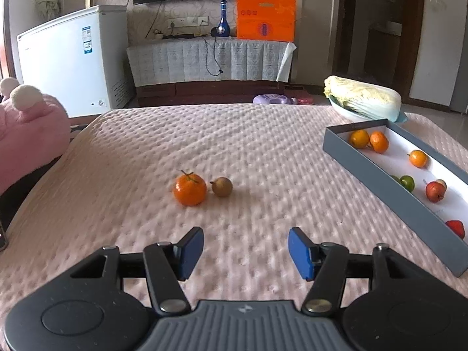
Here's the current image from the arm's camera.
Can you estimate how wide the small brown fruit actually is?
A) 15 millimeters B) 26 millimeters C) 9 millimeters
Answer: B)
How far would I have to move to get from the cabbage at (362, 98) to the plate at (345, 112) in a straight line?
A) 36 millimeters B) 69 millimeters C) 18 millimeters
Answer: B)
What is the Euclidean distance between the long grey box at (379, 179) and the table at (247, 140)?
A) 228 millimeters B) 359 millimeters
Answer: A)
